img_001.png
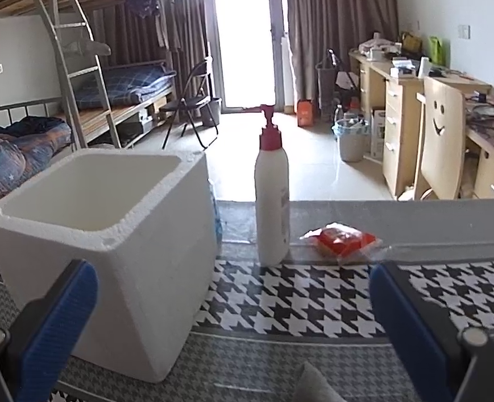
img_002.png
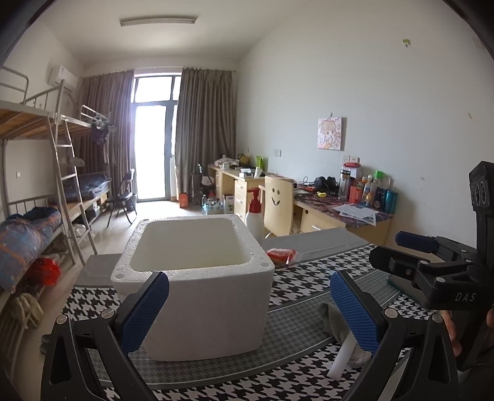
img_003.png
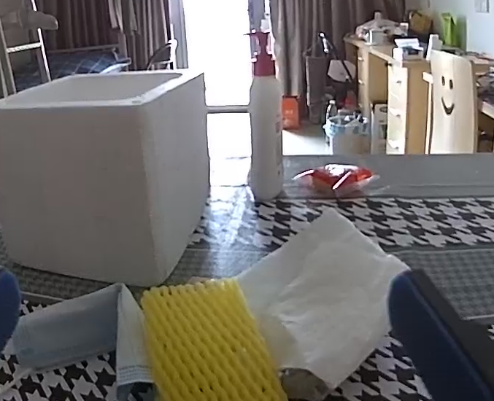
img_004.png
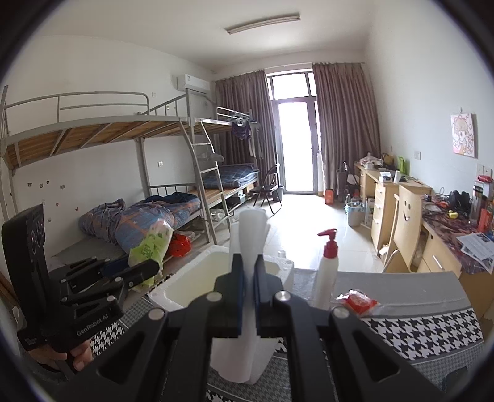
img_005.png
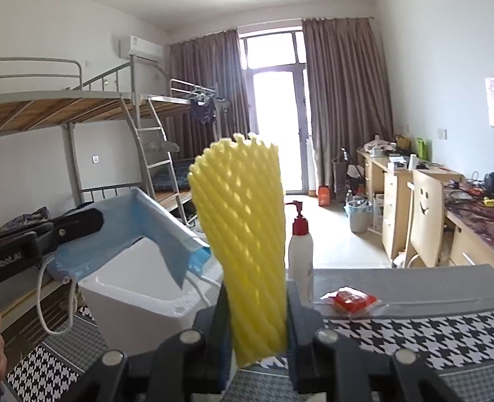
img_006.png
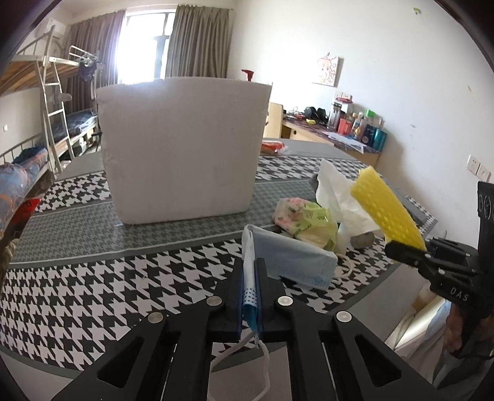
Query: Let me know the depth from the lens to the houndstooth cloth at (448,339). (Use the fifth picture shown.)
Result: 0.27 m.
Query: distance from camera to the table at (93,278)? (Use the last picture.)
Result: 0.13 m.
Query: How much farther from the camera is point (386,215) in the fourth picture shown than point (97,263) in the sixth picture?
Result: 1.26 m.
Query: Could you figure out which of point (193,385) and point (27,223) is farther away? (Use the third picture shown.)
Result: Point (27,223).
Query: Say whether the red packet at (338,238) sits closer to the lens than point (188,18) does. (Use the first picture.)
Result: Yes.
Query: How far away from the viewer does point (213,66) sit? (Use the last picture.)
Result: 2.79 m.
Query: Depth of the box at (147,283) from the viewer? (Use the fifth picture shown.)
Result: 0.36 m.
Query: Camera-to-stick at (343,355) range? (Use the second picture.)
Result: 0.19 m.
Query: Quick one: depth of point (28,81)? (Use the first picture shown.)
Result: 2.58 m.
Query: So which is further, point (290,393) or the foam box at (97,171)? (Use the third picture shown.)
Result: The foam box at (97,171).
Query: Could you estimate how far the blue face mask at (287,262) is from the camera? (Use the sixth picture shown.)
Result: 0.16 m.
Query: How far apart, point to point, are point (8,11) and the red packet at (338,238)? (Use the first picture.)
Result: 2.88 m.
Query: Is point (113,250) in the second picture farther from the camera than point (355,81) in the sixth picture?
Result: Yes.
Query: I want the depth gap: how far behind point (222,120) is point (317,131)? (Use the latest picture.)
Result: 0.79 m.
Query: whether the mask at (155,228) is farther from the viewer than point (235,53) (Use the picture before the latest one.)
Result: No.
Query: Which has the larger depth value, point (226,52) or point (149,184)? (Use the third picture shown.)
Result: Point (226,52).
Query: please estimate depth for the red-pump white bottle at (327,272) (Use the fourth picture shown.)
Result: 0.31 m.
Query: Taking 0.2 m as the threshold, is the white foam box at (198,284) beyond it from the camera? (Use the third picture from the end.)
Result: Yes.
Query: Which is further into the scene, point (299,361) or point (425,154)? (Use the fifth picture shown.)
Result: Point (425,154).
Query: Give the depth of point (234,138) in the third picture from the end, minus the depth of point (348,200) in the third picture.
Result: 3.37 m.
